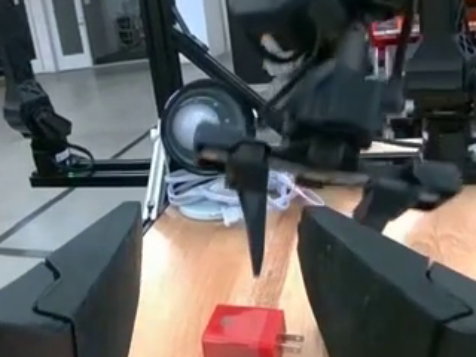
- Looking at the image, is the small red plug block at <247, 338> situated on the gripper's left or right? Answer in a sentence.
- To bring the tool in line with the small red plug block at <247, 338>, nudge it right.
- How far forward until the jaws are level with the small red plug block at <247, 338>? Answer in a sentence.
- The approach-axis offset between the TCP and the small red plug block at <247, 338> is 18.4 cm.
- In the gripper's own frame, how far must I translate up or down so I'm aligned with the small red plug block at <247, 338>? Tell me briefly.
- Go 21.0 cm down.
